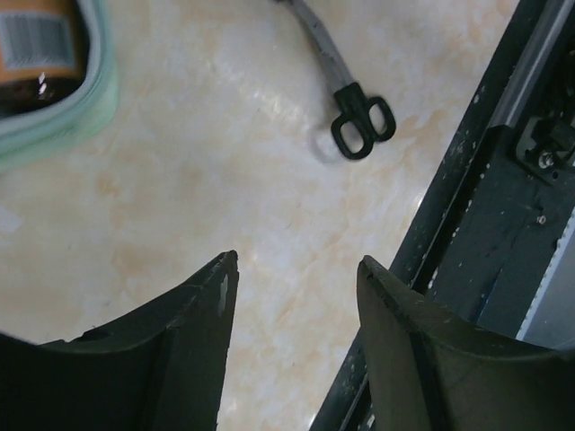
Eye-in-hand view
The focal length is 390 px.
The range from the camera to the point at [357, 323] is 303 millimeters.
Seen from the camera, the point at [328, 355] lies at a depth of 298 millimeters.
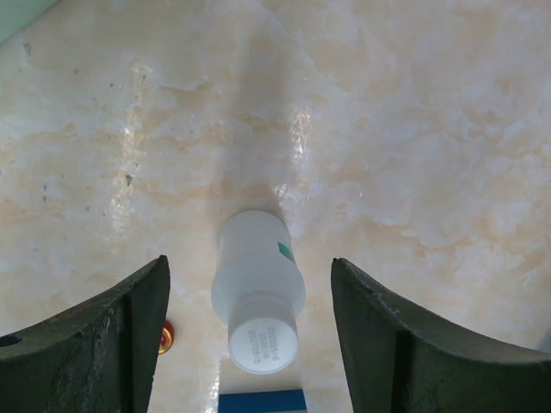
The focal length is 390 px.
The range from the camera to the point at [339, 123] is 228 millimeters.
Seen from the camera, the point at [449, 388] lies at a depth of 60 millimeters.
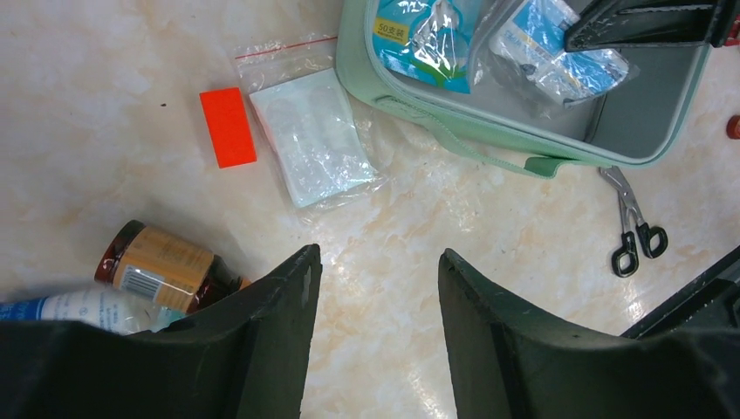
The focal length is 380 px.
The range from the camera to the point at [400, 291] is 336 millimeters.
Seen from the camera, the point at [712, 58] lies at a depth of 385 millimeters.
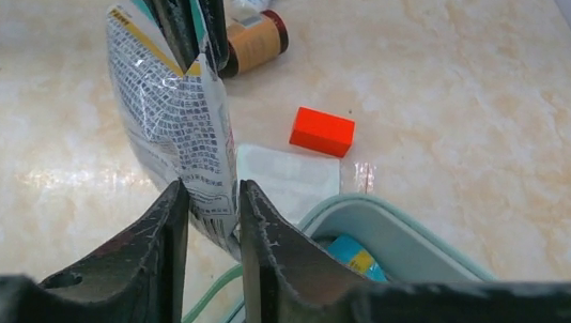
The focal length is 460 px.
The range from the camera to the point at [94, 112] is 396 millimeters.
Seen from the camera, the point at [30, 257] lies at a depth of 332 millimeters.
